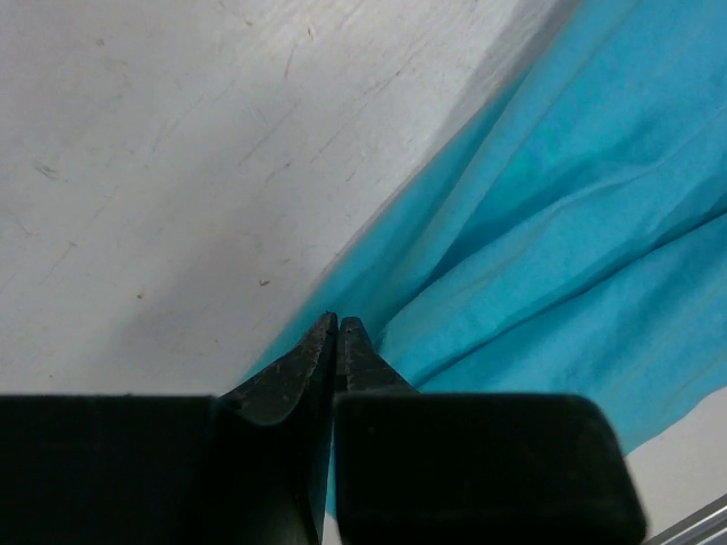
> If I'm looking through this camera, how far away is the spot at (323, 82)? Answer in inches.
Close to 5.7 inches.
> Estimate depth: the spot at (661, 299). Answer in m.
The camera is 0.165 meters from the spot at (661, 299).
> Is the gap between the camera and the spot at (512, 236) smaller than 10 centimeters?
No.
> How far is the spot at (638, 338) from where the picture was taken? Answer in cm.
16.7 centimeters or so.
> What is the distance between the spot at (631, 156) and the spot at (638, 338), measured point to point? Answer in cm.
Around 6.8 centimeters.
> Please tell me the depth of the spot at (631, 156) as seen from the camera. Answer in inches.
Around 6.2 inches.
